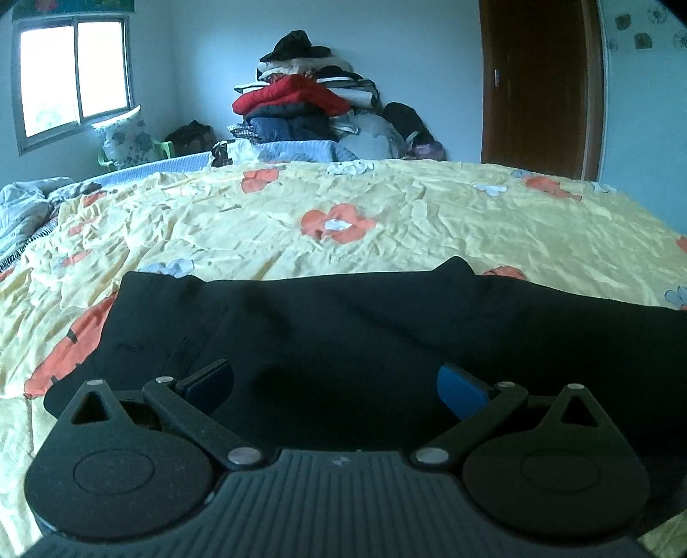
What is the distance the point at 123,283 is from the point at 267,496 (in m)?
0.256

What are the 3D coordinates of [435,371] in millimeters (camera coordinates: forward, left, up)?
(154, -49, -42)

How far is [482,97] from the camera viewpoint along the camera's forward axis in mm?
1855

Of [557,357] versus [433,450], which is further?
[557,357]

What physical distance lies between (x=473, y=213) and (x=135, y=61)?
9.580ft

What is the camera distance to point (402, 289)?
215 millimetres

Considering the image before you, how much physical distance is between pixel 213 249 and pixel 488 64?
7.838ft

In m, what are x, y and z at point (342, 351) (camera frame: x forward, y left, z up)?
(0.170, -0.001, -0.034)

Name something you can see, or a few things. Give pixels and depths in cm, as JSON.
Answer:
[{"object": "bed", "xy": [429, 214], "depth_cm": 38.6}]

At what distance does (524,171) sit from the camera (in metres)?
0.558

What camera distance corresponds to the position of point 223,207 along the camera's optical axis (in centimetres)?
47.1

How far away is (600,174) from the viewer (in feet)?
3.289

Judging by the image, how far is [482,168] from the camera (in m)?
0.569

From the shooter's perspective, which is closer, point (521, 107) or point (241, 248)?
point (241, 248)

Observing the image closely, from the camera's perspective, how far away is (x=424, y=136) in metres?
1.991

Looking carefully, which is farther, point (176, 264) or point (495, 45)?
point (495, 45)

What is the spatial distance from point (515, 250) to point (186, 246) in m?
0.377

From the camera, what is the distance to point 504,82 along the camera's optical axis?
1.715 meters
